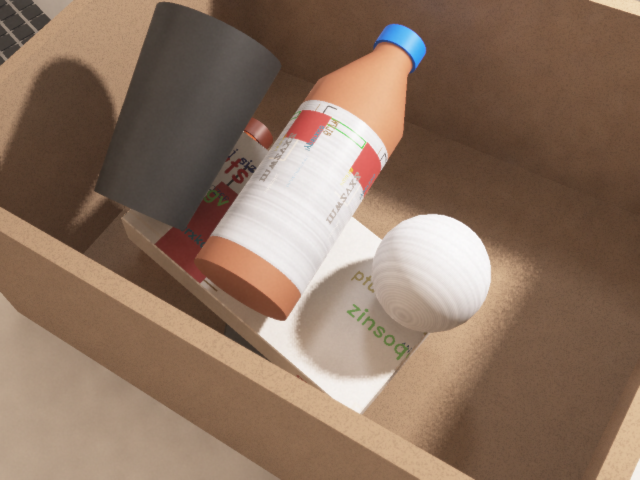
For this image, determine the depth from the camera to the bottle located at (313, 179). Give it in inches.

Around 17.0 in

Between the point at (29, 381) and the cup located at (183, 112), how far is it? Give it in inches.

Around 9.4 in

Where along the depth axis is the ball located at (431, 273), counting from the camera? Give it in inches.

Around 16.4 in

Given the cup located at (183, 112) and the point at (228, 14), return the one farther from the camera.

The point at (228, 14)

